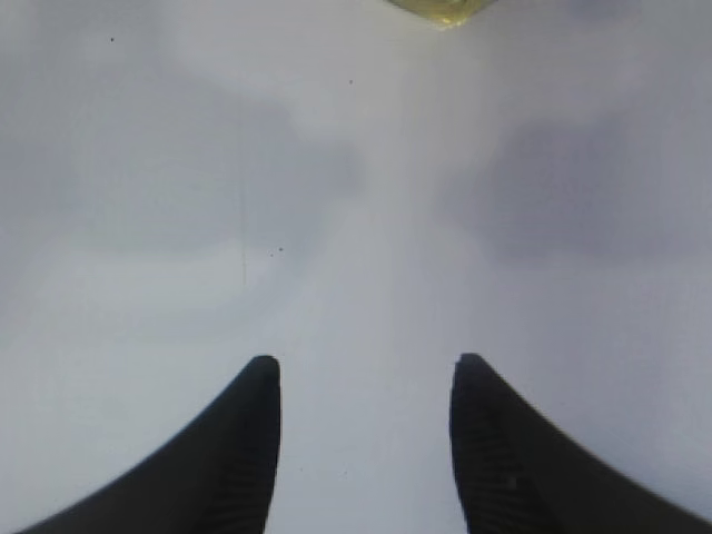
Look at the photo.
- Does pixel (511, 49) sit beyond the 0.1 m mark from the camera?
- Yep
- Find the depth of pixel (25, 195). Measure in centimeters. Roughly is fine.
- About 24 cm
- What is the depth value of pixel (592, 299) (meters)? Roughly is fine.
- About 0.26 m
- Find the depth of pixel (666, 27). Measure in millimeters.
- About 249 mm
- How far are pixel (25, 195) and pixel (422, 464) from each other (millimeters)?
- About 217 mm
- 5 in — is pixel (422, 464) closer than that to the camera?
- Nope
